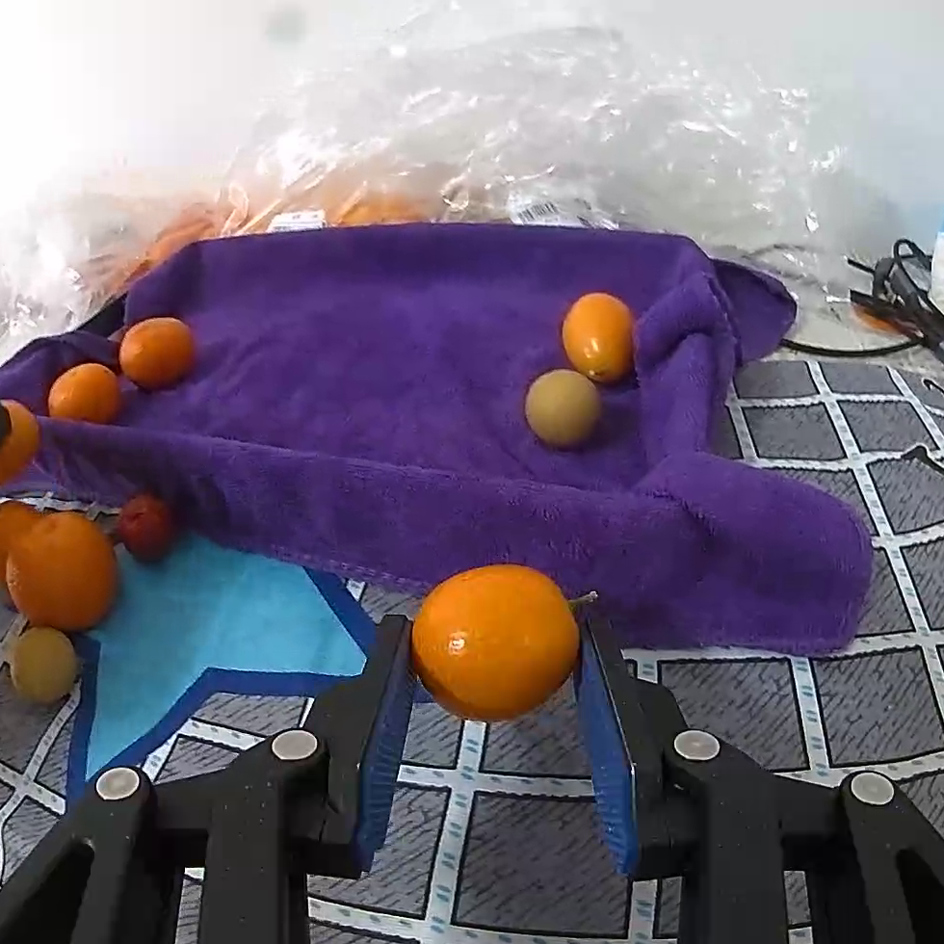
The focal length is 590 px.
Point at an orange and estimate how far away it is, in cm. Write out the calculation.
Pixel: (496, 637)
Endpoints: (424, 686), (564, 596)
Size in pixels = √((564 - 424)² + (686 - 596)²) = 166 px
Real size ≈ 3.1 cm
Depth = focal length · real size / size in pixels = 590 · 3.1 / 166 = 11.0 cm
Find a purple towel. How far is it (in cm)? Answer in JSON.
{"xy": [347, 429], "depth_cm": 22.6}
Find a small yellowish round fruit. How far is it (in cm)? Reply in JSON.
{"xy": [41, 668], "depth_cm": 13.5}
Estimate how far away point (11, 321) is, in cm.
32.3
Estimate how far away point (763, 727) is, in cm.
12.7
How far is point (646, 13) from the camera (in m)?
0.315
